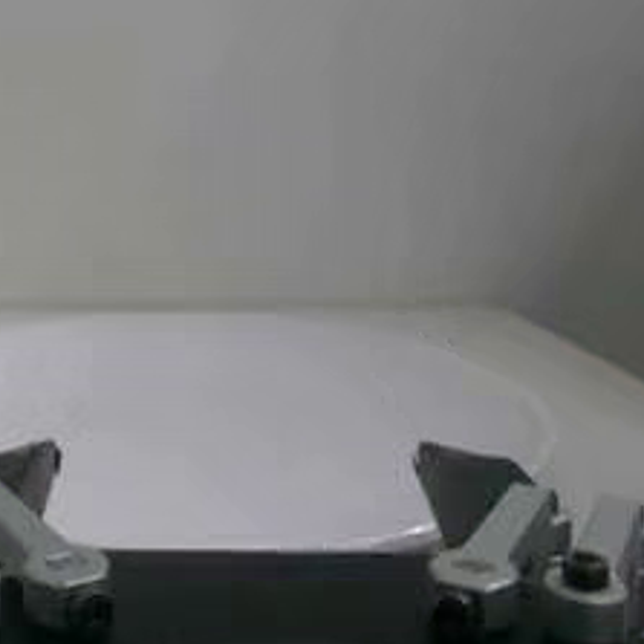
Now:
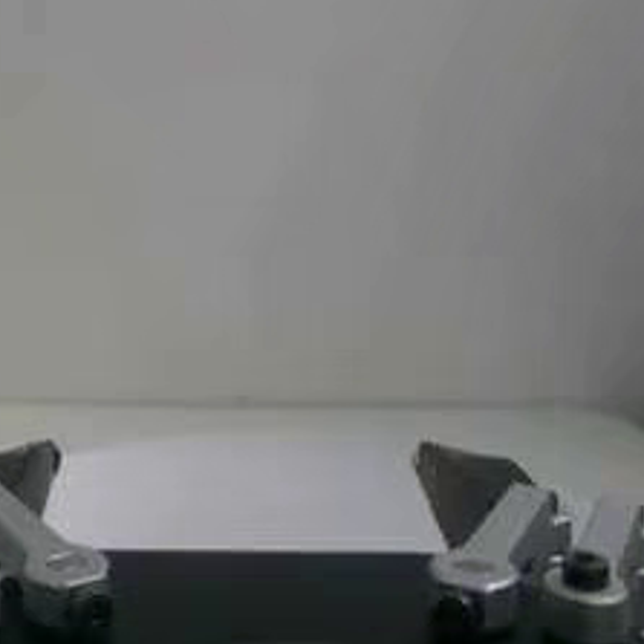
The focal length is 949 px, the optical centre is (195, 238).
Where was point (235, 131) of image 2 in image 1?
[142, 36]
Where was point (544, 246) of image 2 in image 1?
[440, 151]
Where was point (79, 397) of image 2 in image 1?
out of view
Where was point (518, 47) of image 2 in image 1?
out of view
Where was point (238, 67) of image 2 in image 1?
out of view
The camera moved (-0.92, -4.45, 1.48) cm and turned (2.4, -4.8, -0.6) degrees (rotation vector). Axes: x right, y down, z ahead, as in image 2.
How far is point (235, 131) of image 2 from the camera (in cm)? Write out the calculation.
Match in image 1: (142, 36)
Lens distortion: small
With the camera's turn undone = (142, 36) rotated by (-2.4, 4.8, 0.6) degrees = (224, 77)
Parallax in y = 77 − 131 = -54 px
Pixels from centre = 77 − 238 = -161 px
Depth = (focal length × move down − pixels from centre × move ahead) / parallax = (949 × (-4.45) − (-161) × 1.48) / (-54) = (-4223.05 − (-238.28)) / (-54) = -3984.77 / (-54) = 73.8 cm
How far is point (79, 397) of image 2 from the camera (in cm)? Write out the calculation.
Match in image 1: out of view, so can't triangulate
Estimated depth ≈ 75.9 cm
